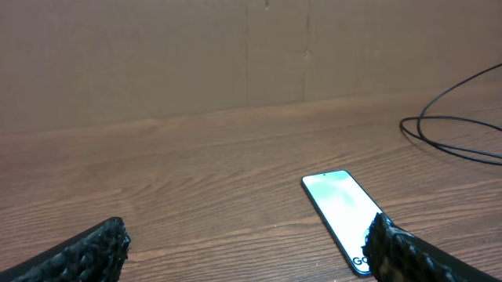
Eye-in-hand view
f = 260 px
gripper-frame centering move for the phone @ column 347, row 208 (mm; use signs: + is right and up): 121, -144
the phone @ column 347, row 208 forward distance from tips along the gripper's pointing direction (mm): 179
